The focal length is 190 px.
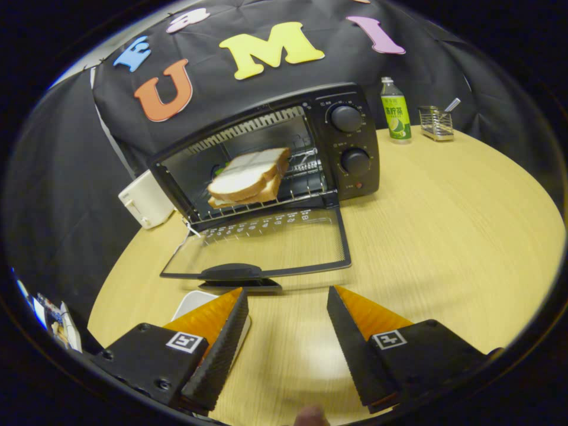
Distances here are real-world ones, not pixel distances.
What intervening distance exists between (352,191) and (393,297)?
0.17 meters

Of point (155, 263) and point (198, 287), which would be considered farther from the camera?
point (155, 263)

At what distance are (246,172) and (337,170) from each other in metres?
0.12

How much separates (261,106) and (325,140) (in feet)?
0.30

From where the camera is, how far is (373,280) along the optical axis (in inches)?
6.41

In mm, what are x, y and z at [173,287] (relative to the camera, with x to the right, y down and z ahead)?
(-179, 136, 247)

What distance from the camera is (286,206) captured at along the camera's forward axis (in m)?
0.28

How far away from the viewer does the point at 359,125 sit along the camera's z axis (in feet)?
0.60

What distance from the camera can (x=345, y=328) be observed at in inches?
3.37

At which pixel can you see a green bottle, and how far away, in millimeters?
(396, 112), 336 millimeters

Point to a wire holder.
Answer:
[435, 122]

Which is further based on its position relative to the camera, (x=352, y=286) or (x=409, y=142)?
(x=409, y=142)

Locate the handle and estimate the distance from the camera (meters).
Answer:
[232,272], 0.194 meters

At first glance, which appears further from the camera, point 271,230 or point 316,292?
point 271,230

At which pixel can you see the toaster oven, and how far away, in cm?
(270, 154), 29.2 cm

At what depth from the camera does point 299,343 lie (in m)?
0.13

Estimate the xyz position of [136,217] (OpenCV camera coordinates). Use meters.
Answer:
(-0.443, 0.013, 0.445)

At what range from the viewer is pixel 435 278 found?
0.13 metres

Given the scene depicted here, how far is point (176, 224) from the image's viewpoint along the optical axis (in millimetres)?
461

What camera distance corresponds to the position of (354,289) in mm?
163

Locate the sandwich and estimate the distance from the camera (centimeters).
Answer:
[249, 177], 24.6 centimeters

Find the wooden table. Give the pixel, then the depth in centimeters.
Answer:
(436, 236), 16.9 centimeters

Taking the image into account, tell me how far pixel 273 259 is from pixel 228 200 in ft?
0.36
